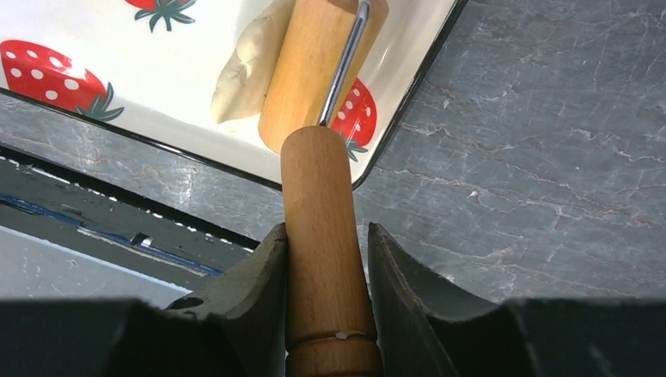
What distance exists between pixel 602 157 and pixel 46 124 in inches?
15.78

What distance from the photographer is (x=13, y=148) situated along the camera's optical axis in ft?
1.035

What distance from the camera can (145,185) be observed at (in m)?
0.321

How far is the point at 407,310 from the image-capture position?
7.6 centimetres

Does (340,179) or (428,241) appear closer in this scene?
(340,179)

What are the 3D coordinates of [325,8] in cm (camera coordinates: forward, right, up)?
(15.1, -0.3, 7.4)

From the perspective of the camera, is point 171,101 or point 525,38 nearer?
point 525,38

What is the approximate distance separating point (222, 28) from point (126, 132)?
0.115 meters

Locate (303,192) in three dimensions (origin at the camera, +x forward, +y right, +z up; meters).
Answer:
(0.134, -0.010, -0.002)

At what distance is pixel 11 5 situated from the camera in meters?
0.221

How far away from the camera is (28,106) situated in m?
0.280

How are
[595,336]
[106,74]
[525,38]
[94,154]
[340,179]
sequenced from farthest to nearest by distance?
1. [94,154]
2. [106,74]
3. [525,38]
4. [340,179]
5. [595,336]

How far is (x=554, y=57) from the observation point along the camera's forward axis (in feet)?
0.644

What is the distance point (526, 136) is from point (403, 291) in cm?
19.1

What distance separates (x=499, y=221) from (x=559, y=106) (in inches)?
4.04

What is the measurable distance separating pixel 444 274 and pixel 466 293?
0.279 metres

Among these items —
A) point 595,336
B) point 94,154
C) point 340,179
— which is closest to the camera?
point 595,336

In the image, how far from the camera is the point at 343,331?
0.106 meters

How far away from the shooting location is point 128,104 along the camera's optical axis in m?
0.257

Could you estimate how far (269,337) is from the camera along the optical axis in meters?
0.093

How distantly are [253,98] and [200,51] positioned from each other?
6.4cm

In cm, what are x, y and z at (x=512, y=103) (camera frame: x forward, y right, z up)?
(21.8, 10.6, 5.0)

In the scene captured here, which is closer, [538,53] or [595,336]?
[595,336]
